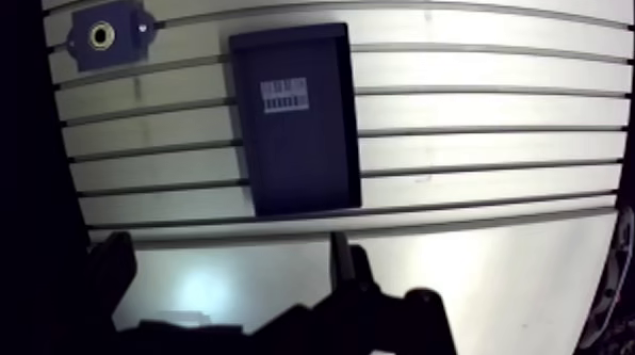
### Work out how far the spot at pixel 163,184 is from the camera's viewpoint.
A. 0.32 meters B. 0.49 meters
B. 0.49 meters

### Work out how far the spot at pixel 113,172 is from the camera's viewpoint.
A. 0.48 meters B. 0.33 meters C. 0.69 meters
A. 0.48 meters

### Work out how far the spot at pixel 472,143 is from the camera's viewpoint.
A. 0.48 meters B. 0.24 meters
A. 0.48 meters

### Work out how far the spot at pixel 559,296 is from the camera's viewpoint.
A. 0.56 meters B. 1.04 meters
A. 0.56 meters

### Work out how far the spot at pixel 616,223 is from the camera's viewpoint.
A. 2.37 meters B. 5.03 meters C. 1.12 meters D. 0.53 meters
D. 0.53 meters

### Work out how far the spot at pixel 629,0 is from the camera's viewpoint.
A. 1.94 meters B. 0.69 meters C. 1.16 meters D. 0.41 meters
D. 0.41 meters

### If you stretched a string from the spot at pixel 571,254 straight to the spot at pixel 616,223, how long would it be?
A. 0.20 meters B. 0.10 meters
B. 0.10 meters

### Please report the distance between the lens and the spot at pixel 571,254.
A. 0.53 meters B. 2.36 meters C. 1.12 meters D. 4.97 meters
A. 0.53 meters

